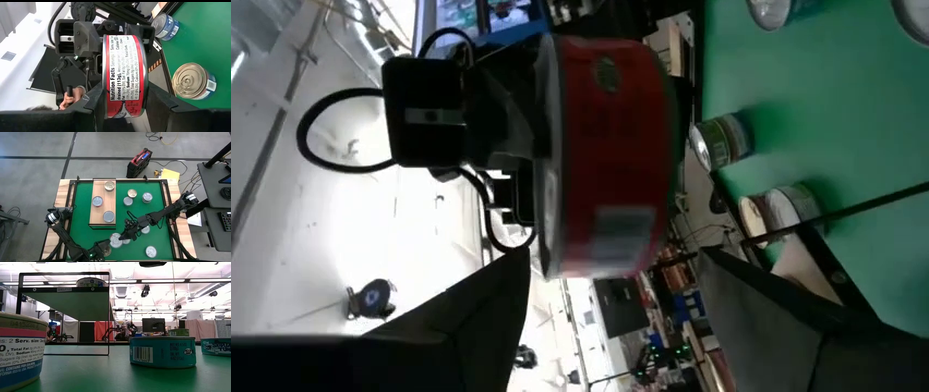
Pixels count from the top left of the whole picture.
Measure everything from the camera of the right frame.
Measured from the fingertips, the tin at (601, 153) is 4 centimeters away.
